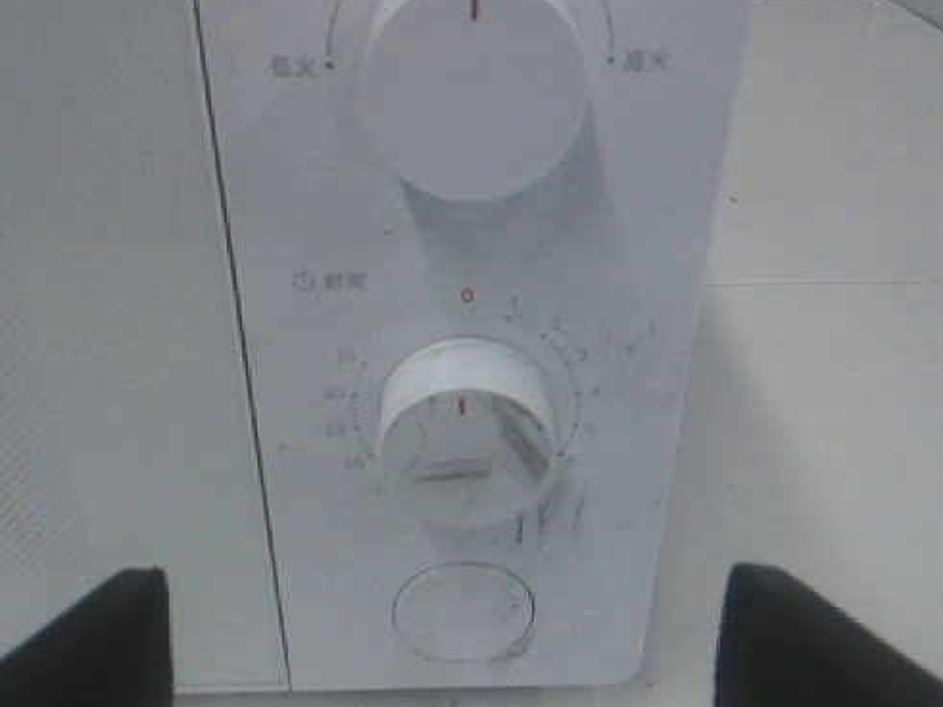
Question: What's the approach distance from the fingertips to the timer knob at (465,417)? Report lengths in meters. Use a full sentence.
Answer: The forward distance from the fingertips along the gripper's axis to the timer knob at (465,417) is 0.072 meters.

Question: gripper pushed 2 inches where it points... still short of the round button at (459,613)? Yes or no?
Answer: Yes

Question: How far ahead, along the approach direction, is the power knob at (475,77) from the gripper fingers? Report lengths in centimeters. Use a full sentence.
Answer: The fingertips would draw even with the power knob at (475,77) after a forward move of 5.7 centimeters.

